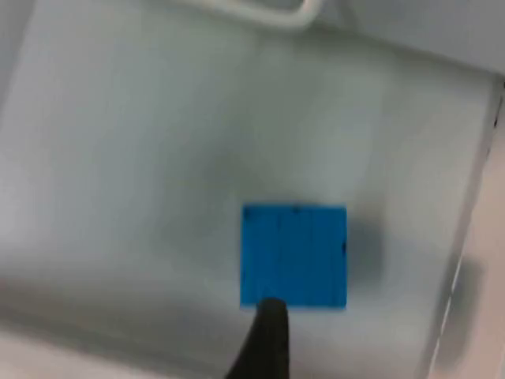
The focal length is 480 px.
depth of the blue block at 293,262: 22 cm.
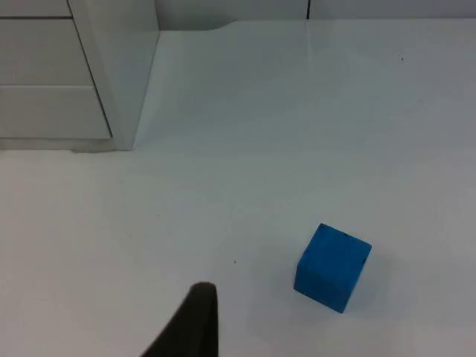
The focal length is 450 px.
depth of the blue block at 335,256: 39 cm.
